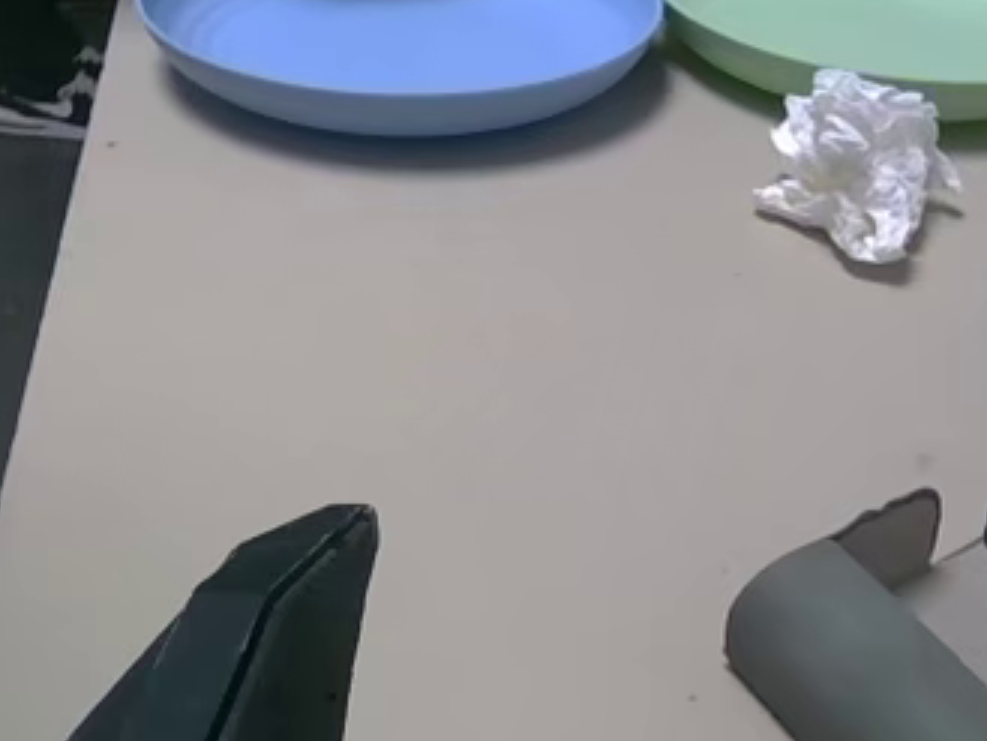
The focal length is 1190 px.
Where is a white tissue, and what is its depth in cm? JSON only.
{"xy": [859, 151], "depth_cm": 33.5}
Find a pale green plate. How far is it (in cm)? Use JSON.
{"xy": [967, 19], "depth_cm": 49.6}
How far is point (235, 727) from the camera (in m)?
0.086
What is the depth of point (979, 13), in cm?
50.3
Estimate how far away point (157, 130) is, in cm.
38.1
